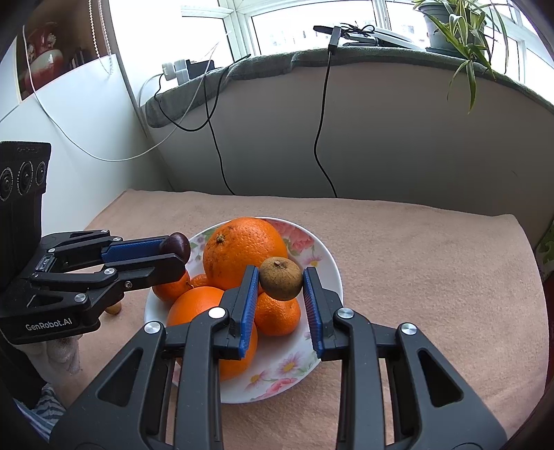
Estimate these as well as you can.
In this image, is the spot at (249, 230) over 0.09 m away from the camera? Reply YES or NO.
YES.
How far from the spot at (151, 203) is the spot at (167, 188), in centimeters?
Approximately 27.4 cm.
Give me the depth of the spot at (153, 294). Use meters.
Approximately 0.176 m.
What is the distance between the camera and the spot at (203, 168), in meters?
Approximately 0.504 m.
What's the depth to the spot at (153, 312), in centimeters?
Approximately 16.2 cm.
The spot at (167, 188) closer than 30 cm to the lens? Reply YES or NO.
NO.
